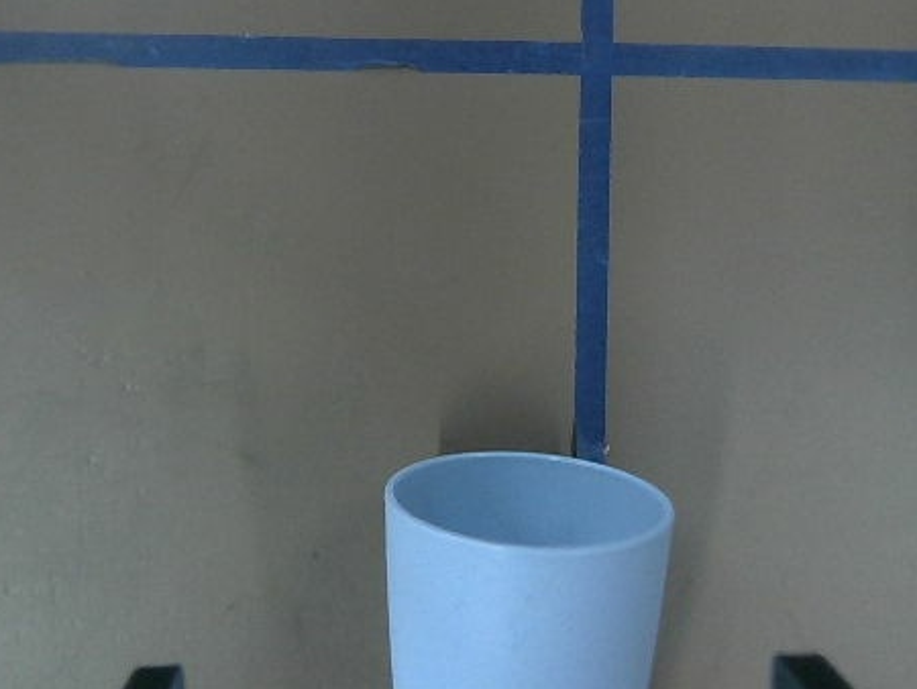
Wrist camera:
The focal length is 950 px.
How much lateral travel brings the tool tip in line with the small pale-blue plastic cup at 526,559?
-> Right: 0.017 metres
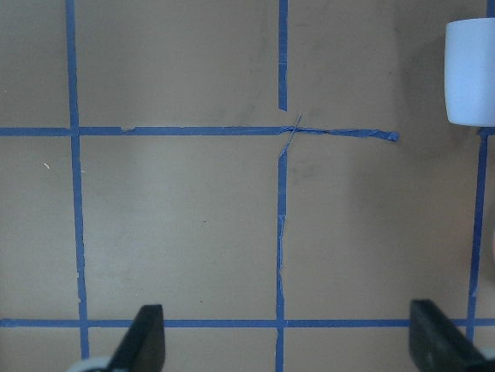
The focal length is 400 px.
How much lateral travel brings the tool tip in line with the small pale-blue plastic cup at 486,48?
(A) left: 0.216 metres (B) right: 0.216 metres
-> (B) right: 0.216 metres
